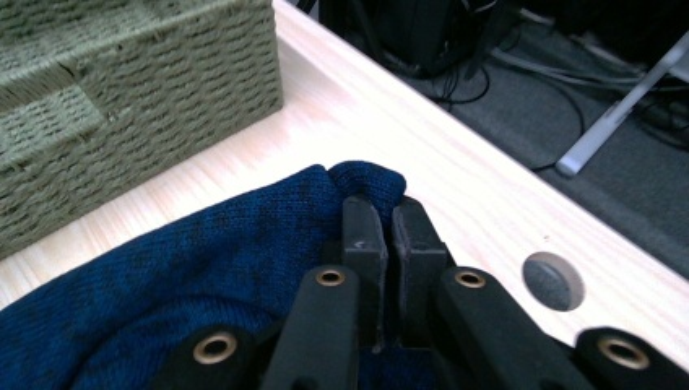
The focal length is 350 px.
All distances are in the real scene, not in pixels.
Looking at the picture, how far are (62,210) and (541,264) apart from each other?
0.390 m

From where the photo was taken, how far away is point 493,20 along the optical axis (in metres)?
1.311

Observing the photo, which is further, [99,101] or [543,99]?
[543,99]

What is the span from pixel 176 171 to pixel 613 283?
383mm

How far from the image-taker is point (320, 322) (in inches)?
2.29

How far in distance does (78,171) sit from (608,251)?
43.1 cm

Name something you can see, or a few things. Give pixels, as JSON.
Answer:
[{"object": "blue knit", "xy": [244, 236]}]

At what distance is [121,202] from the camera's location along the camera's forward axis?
297mm

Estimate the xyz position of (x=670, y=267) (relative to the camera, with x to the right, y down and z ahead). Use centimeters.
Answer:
(100.1, 22.3, 107.7)

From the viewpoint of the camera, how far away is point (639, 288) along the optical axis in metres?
0.283

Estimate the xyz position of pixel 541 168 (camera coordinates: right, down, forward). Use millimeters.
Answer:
(711, -96, 1263)

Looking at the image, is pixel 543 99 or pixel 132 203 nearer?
pixel 132 203

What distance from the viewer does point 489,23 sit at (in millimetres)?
1321

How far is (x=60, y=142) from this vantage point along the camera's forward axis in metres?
0.240

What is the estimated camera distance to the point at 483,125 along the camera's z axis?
1368mm

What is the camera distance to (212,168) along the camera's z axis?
0.323 m

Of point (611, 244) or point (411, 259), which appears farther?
point (611, 244)

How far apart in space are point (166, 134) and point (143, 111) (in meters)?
0.028
